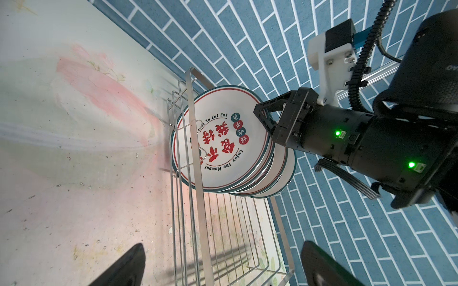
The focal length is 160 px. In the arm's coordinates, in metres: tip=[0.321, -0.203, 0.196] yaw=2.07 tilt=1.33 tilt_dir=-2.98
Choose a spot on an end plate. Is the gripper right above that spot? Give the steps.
End plate: at (223, 148)
Spot straight below the gripper: (83, 275)
Gap right in the image ~ 0.105 m
Gap up in the image ~ 0.190 m
Image right, in the arm's axes = (cos(yaw), sin(yaw)) = (cos(2.07), sin(2.07)) = (-0.479, 0.878)
Image up, in the arm's axes = (-sin(yaw), cos(yaw)) = (-0.878, -0.479)
Move = gap right * image right + gap up * image up = 0.105 * (-0.479, 0.878) + 0.190 * (-0.878, -0.479) = (-0.217, 0.001) m
Target = tip + move = (0.321, -0.203) + (-0.217, 0.001) = (0.104, -0.202) m
Length of the move = sqrt((-0.217)**2 + 0.001**2) = 0.217 m
Lined up (within 0.02 m)? 0.217 >= 0.02, so no
